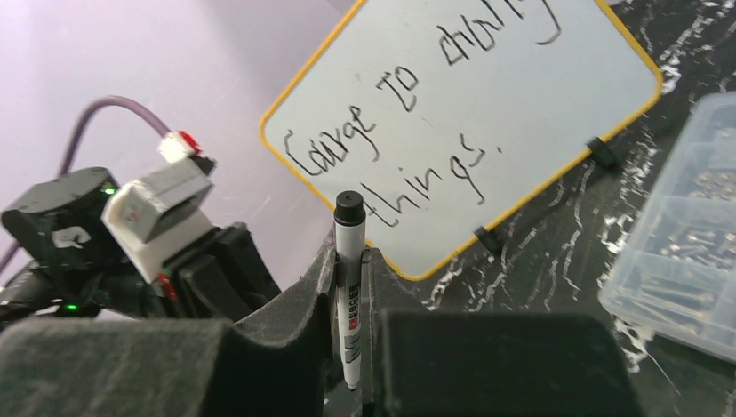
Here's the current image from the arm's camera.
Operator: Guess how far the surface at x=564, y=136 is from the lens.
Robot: 40 centimeters
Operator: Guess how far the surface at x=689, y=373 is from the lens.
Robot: 26 centimeters
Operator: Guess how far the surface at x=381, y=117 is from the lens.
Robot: 43 centimeters
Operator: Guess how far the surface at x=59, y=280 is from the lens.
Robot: 28 centimeters
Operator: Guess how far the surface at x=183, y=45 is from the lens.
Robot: 72 centimeters
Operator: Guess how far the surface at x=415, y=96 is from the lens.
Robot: 41 centimeters
